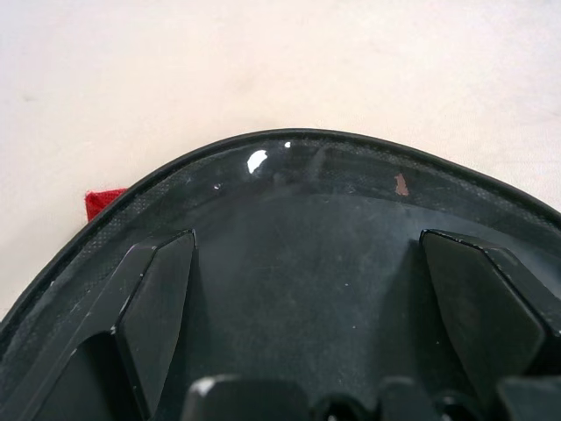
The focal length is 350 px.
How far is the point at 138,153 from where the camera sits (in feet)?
0.439

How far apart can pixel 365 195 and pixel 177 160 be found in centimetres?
6.4

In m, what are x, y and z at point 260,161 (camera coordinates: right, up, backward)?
(-0.007, 0.017, -0.116)

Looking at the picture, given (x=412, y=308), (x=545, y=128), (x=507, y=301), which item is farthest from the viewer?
(x=545, y=128)

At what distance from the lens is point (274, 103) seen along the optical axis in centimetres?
14.6

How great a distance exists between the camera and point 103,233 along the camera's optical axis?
0.099 meters

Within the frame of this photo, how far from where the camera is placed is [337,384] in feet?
0.282

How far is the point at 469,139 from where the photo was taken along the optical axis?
0.440 feet

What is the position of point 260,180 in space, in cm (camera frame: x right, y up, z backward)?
(-0.7, 1.1, -11.6)

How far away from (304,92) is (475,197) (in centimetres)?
8.1

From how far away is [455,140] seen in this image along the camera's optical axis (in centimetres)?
13.0

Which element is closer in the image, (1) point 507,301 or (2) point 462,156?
(1) point 507,301

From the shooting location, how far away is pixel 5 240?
11.6 centimetres

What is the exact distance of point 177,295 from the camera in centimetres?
9.1

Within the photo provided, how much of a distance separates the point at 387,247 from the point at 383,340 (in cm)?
2.9

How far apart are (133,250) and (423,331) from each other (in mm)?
75

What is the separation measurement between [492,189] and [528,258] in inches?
0.96

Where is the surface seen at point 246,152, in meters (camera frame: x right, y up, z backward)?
(-0.011, 0.020, -0.118)

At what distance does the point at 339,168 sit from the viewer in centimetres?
11.6

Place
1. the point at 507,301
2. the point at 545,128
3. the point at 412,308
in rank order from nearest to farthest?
1. the point at 507,301
2. the point at 412,308
3. the point at 545,128

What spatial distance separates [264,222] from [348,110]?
0.064m

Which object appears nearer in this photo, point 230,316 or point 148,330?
point 148,330
